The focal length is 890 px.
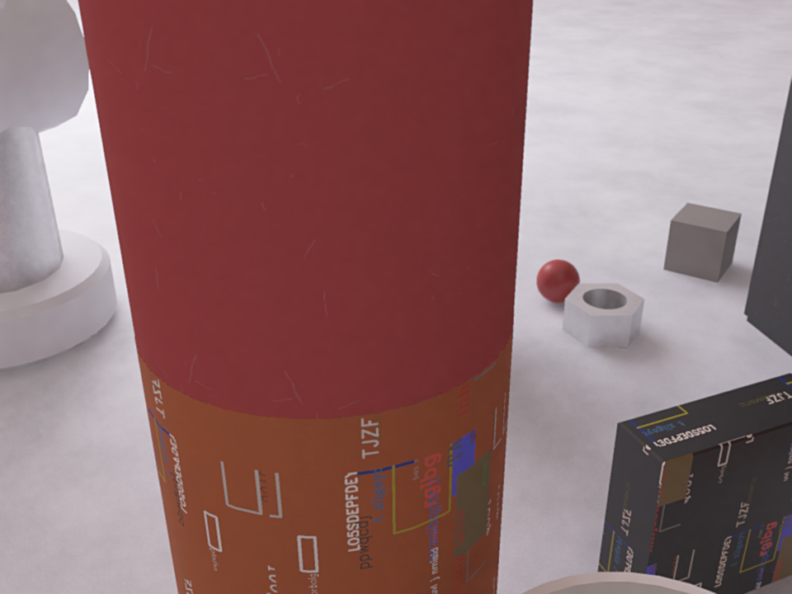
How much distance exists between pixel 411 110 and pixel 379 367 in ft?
0.16

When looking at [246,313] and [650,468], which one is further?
[650,468]

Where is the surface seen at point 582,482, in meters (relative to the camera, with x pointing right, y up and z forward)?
(0.082, -0.082, 0.390)

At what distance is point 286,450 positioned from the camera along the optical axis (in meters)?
0.17

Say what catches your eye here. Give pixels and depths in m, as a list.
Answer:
- block (702, 242): 0.553 m
- nut (601, 321): 0.482 m

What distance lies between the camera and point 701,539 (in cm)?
30.5

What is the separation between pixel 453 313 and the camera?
6.74 inches

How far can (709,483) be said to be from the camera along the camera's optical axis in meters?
0.29

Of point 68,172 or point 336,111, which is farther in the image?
point 68,172

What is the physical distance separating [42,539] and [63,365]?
0.14 metres

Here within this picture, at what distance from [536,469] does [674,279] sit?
21.9 centimetres

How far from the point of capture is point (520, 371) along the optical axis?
0.47 meters

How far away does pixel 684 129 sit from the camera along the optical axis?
837 millimetres

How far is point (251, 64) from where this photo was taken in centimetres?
14.0

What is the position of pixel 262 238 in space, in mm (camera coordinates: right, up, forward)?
(-23, 10, 154)

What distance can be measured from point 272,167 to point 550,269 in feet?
1.29

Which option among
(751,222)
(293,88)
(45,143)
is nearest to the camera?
(293,88)

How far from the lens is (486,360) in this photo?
0.19 meters
